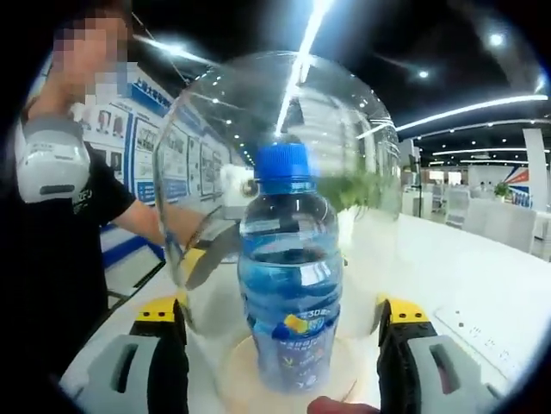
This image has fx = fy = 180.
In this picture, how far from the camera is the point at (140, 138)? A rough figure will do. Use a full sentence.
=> The estimated depth of the point at (140, 138) from the camera is 153 cm.
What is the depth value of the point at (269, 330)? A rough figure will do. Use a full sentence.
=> The point at (269, 330) lies at roughly 9 cm from the camera.
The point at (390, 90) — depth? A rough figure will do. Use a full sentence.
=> The distance from the camera to the point at (390, 90) comes out to 232 cm.
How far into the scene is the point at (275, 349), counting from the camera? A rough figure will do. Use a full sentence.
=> Measured from the camera, the point at (275, 349) is 9 cm away.
